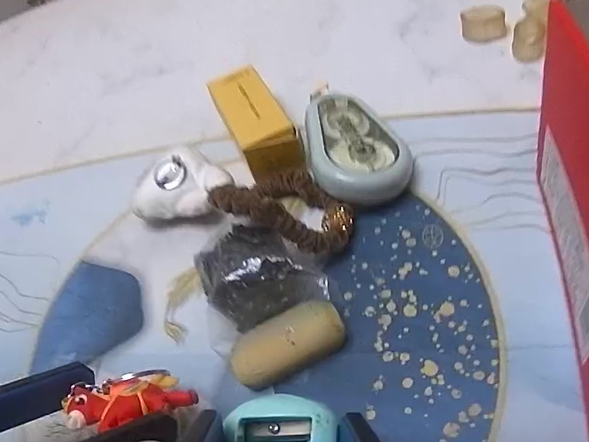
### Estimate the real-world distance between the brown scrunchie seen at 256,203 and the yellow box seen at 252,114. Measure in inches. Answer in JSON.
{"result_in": 3}

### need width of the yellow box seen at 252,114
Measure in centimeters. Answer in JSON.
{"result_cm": 3}

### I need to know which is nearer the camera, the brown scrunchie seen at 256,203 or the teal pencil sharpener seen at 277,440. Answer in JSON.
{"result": "teal pencil sharpener"}

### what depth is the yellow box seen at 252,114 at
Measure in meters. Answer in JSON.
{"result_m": 0.29}

